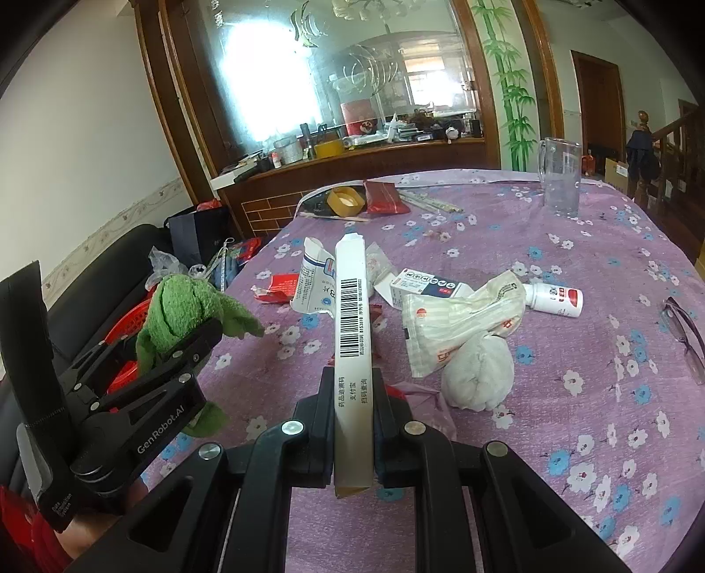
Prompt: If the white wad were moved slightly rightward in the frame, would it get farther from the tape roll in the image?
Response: yes

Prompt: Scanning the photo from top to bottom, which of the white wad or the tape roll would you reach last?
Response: the white wad

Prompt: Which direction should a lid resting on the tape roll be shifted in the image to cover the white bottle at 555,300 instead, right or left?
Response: right

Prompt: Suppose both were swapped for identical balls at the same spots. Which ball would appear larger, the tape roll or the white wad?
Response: the white wad

